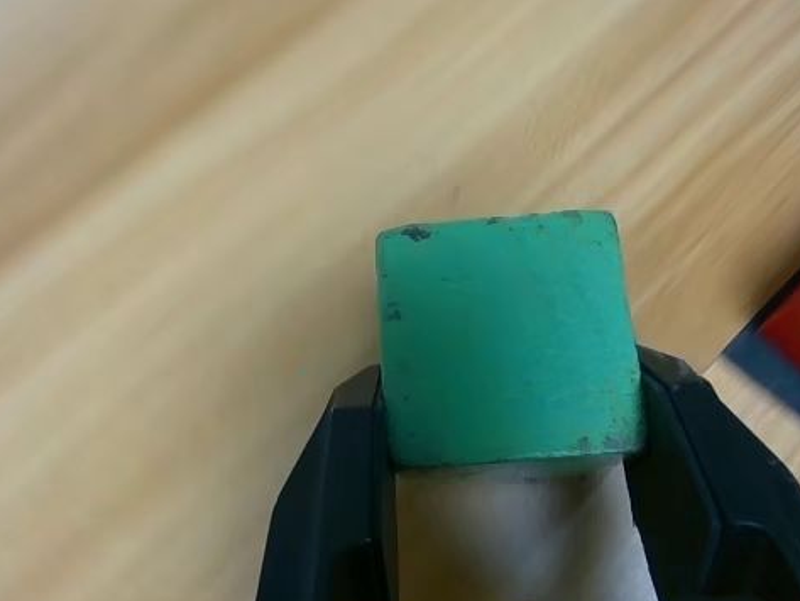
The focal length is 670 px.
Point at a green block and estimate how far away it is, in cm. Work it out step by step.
Location: (508, 337)
Endpoints: (381, 359), (634, 338)
Apparent span = √((634 − 381)² + (359 − 338)²) = 254 px
True span ≈ 4.1 cm
Distance = focal length × true span ÷ apparent span = 670 × 4.1 ÷ 254 = 10.8 cm
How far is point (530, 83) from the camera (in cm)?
18.0
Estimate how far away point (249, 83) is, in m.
0.18
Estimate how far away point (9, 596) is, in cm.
13.6
